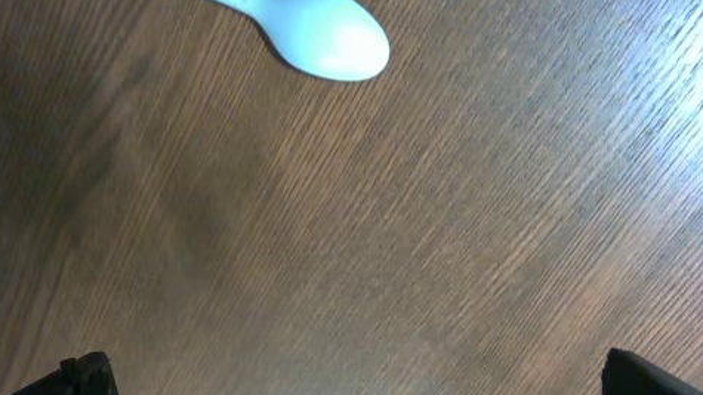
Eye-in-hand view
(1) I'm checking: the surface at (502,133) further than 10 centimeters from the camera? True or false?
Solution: true
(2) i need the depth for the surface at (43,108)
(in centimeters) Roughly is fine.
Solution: 22 centimeters
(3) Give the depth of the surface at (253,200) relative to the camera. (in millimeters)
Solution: 224 millimeters
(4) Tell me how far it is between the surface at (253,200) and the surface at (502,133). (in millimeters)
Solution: 115 millimeters
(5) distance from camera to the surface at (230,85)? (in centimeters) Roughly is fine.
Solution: 21 centimeters
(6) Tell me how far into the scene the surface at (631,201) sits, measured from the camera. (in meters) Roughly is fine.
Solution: 0.21 meters
